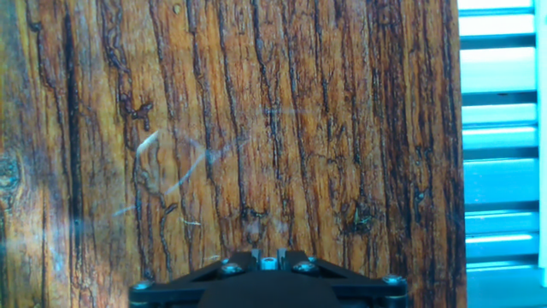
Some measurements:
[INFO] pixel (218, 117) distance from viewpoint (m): 0.267
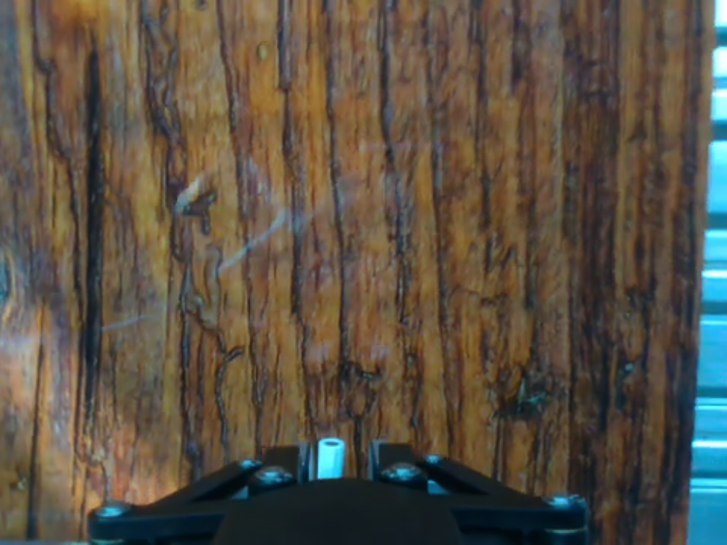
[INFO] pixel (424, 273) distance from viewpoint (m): 0.305
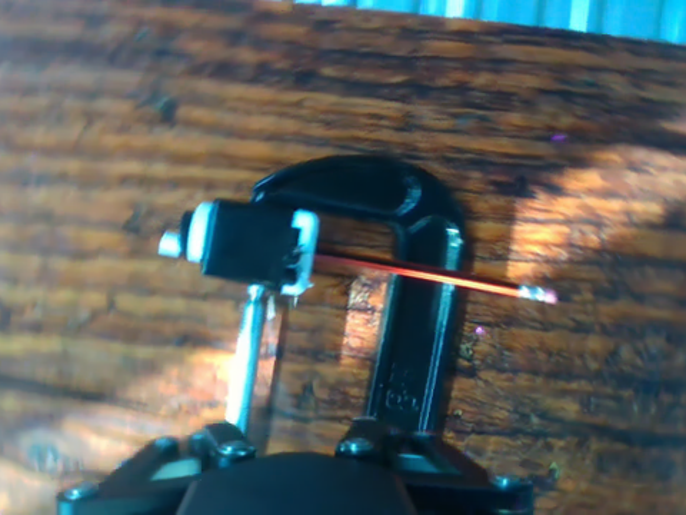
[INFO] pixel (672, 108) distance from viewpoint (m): 0.423
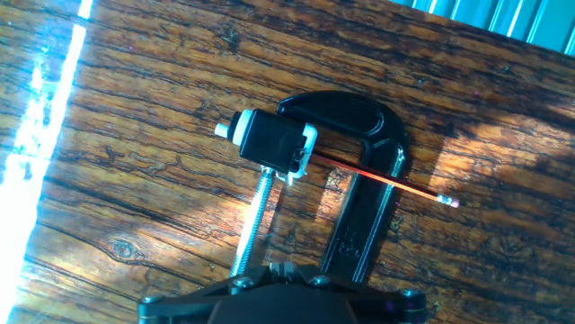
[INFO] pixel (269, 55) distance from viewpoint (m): 0.402
